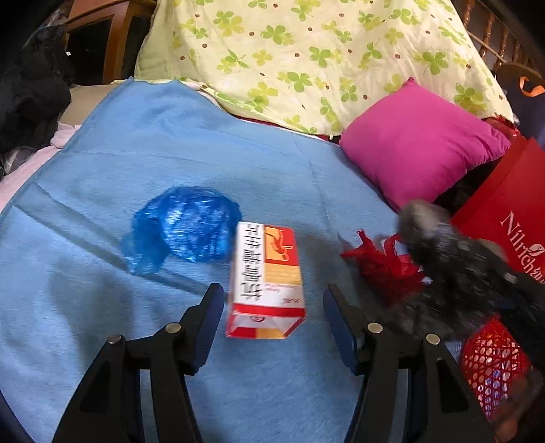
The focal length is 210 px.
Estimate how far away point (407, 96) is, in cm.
38.1
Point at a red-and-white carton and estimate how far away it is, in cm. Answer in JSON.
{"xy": [267, 283], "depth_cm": 13.1}
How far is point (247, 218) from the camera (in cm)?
23.8
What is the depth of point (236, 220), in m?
0.165
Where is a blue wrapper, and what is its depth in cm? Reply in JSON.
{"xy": [184, 227], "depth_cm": 14.5}
